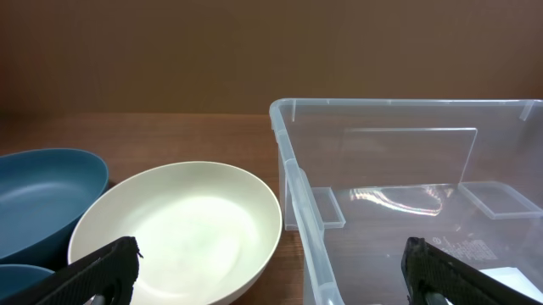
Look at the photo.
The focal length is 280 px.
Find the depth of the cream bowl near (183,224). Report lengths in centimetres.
32.9 cm.

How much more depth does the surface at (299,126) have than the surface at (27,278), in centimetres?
12.2 cm.

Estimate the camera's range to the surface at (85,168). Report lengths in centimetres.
37.2 cm.

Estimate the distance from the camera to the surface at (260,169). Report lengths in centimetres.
43.6 cm.

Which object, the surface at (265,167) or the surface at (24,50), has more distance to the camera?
The surface at (24,50).

